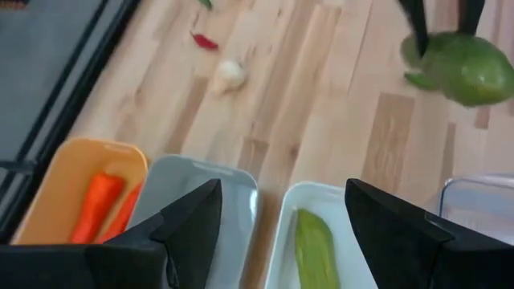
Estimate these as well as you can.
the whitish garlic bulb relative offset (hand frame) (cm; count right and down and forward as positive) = -5.7, -1.7, +30.8
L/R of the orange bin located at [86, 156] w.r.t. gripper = left
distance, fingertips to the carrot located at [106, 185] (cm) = 35.3
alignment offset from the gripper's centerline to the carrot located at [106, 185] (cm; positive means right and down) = -23.2, +12.3
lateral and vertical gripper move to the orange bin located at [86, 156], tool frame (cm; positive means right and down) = -26.3, +8.6
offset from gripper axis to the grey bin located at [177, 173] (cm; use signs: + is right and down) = -12.2, +9.9
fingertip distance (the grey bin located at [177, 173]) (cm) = 27.2
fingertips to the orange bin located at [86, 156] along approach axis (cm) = 25.1
